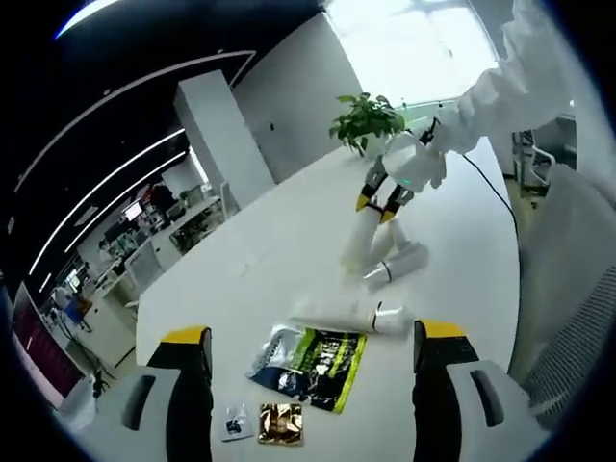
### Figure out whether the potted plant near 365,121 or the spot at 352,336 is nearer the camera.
The spot at 352,336

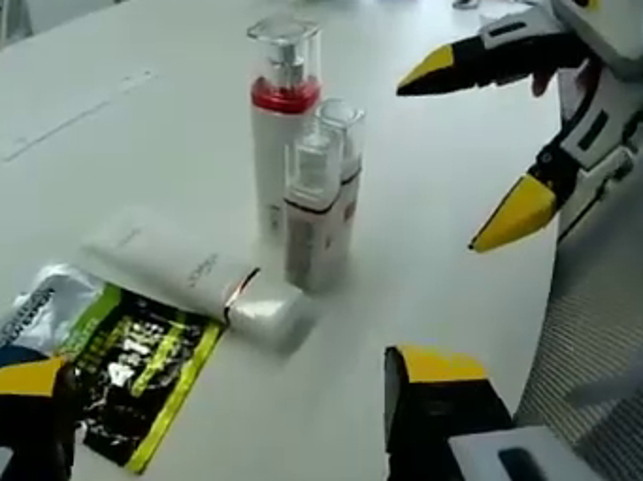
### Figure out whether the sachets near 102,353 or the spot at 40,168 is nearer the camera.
The sachets near 102,353

